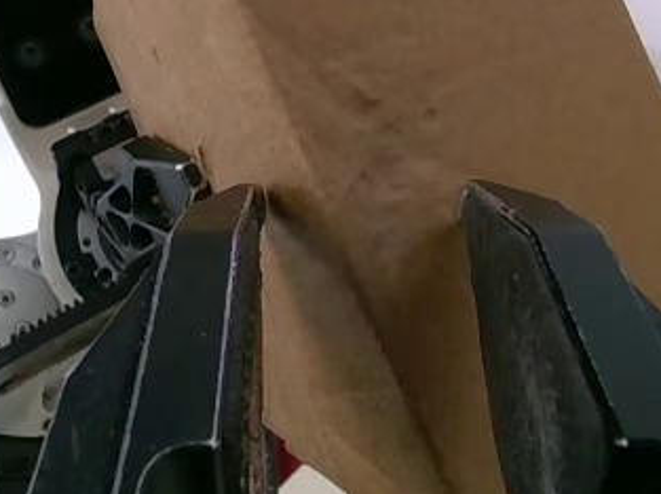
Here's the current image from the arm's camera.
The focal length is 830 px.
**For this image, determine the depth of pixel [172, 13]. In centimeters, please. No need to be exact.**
12 cm

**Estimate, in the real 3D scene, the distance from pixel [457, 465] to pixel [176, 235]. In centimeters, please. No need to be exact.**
4 cm

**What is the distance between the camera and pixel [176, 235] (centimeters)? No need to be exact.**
8 cm

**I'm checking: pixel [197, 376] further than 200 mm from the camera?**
no

